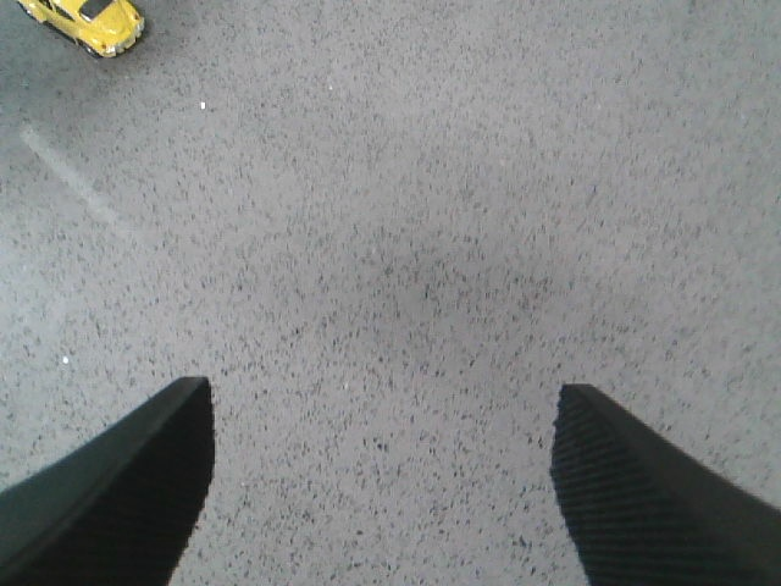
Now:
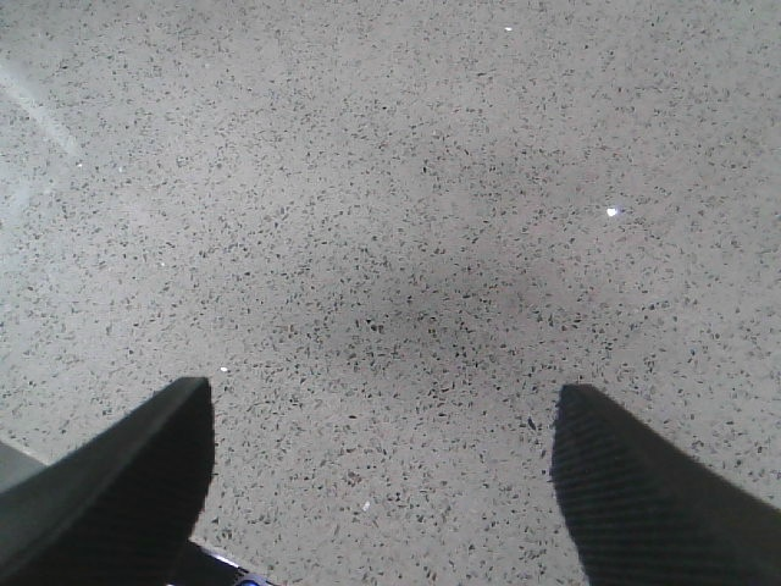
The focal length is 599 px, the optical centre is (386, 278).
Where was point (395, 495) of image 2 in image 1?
out of view
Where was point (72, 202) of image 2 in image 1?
[105, 320]
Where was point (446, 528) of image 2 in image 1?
out of view
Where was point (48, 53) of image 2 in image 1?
[83, 175]
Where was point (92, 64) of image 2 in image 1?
[124, 187]
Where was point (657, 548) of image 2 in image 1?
on the gripper
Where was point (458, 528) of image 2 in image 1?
out of view
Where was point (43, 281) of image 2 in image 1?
[78, 397]
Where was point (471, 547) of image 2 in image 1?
out of view
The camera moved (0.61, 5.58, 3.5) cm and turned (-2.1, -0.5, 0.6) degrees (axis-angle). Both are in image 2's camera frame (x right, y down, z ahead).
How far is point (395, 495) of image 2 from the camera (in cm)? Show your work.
Match in image 1: out of view, so can't triangulate
Estimated depth ≈ 26.7 cm
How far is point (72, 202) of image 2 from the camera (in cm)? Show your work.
Match in image 1: (105, 320)
Lens distortion: small
Corrected for the turn = (105, 320) rotated by (2.1, 0.5, -0.6) degrees = (112, 301)
Parallax in y = 301 - 202 = 99 px
Pixels from centre = 301 - 278 = 23 px
Depth = (focal length · move down - pixels from centre · move ahead) / parallax = (599 · 5.58 - 23 · 3.5) / 99 = (3342.42 - 80.5) / 99 = 3261.92 / 99 = 32.9 cm
